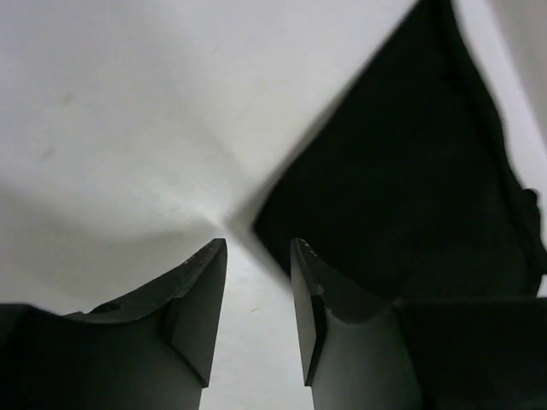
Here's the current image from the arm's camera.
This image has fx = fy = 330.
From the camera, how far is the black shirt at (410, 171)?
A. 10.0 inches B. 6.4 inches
A
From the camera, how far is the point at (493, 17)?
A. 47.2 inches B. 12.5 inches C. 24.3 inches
B
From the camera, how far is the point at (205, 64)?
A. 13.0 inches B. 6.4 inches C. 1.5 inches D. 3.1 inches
B
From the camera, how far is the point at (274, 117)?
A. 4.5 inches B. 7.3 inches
B
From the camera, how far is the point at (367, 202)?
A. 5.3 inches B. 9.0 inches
B
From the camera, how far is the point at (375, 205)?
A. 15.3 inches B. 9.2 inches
B
